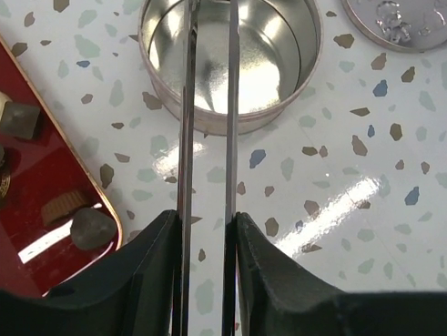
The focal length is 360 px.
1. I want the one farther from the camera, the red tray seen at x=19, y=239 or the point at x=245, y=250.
the red tray seen at x=19, y=239
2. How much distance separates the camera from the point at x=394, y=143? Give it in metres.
around 0.322 m
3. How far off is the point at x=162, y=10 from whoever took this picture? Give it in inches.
around 10.9 in
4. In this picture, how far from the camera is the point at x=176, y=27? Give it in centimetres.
around 29.3 cm
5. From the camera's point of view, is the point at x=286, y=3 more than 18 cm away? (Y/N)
Y
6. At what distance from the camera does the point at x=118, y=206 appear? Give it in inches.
around 11.7 in
